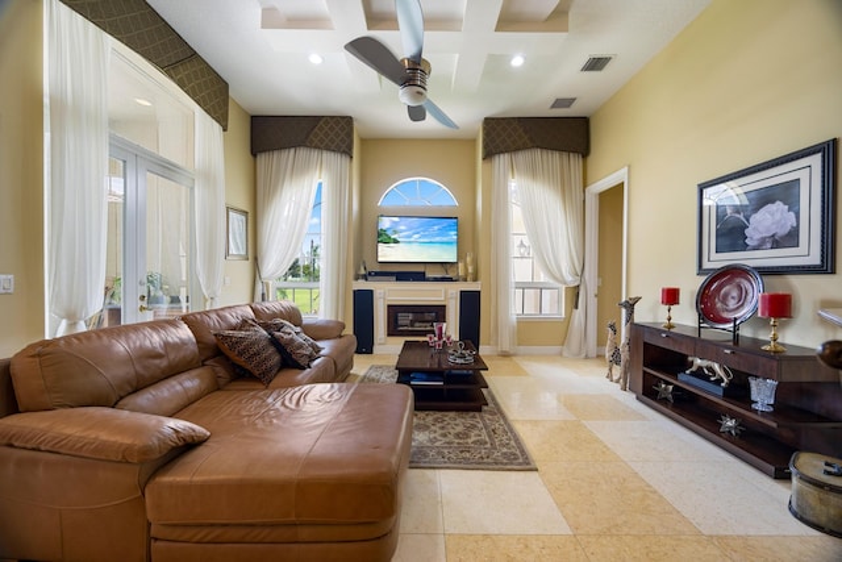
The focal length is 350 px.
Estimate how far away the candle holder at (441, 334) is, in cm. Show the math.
Edge pixels: (440, 322), (440, 349)
Physical span ≈ 27.4 cm
Span in pixels = 349 - 322 = 27 px
Depth = focal length · physical span / span in pixels = 350 · 27.4 / 27 = 355.2 cm
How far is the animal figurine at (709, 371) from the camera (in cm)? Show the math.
Edge pixels: (688, 361), (733, 376)
Physical span ≈ 35.2 cm
Span in pixels = √((733 - 688)² + (376 - 361)²) = 47 px
Depth = focal length · physical span / span in pixels = 350 · 35.2 / 47 = 262.1 cm
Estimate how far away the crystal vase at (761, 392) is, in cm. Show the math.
Edge pixels: (762, 377), (762, 411)
Physical span ≈ 20.8 cm
Span in pixels = 411 - 377 = 34 px
Depth = focal length · physical span / span in pixels = 350 · 20.8 / 34 = 214.1 cm
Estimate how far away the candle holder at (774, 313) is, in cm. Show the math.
Edge pixels: (775, 292), (775, 352)
Physical span ≈ 35.1 cm
Span in pixels = 352 - 292 = 60 px
Depth = focal length · physical span / span in pixels = 350 · 35.1 / 60 = 204.8 cm
